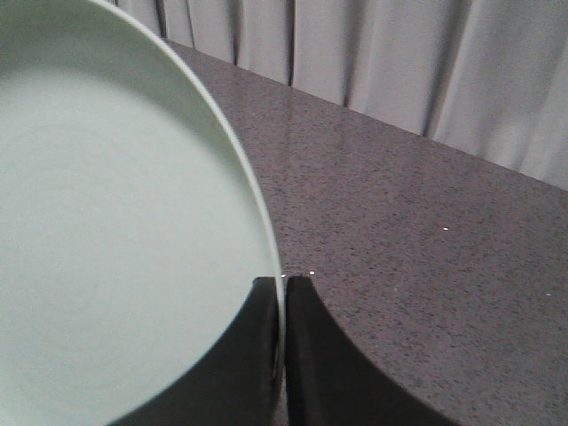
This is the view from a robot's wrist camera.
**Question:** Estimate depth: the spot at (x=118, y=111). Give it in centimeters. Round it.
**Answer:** Approximately 13 cm.

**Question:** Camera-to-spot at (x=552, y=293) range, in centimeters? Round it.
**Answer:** The camera is 41 cm from the spot at (x=552, y=293).

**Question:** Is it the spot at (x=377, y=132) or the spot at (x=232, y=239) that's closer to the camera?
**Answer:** Going with the spot at (x=232, y=239).

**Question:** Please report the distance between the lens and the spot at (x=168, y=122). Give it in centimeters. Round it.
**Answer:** Close to 13 cm.

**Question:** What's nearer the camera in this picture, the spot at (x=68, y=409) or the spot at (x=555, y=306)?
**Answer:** The spot at (x=68, y=409) is nearer the lens.

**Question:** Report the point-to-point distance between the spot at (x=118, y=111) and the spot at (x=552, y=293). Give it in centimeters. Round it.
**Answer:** Just about 43 cm.

